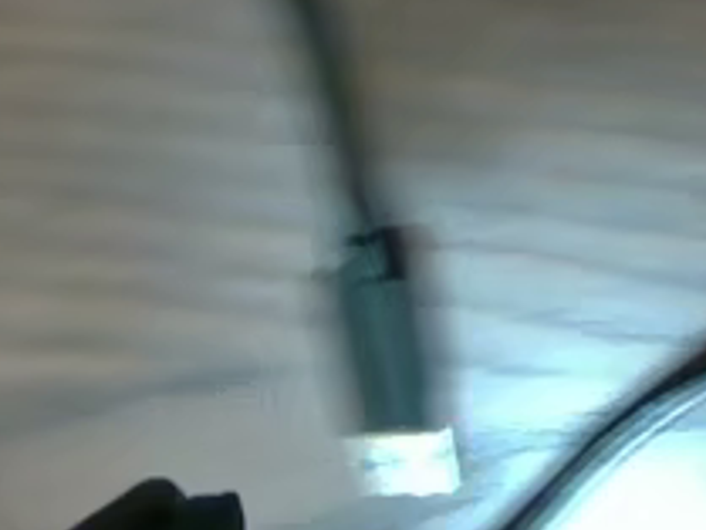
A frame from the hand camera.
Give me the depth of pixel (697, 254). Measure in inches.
That's 6.6 in.
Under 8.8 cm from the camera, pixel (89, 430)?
no
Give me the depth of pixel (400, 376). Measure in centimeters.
That's 17.9 cm.
